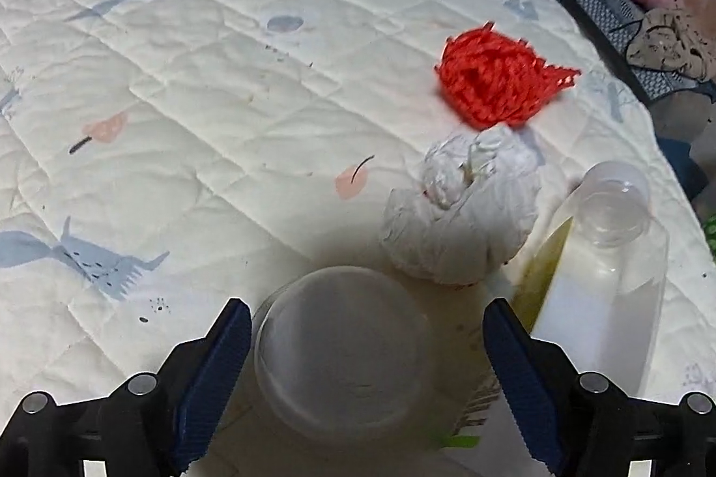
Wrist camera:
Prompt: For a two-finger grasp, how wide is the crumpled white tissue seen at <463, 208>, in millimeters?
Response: roughly 64 millimeters

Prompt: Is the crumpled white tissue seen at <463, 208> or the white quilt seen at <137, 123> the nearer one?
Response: the crumpled white tissue

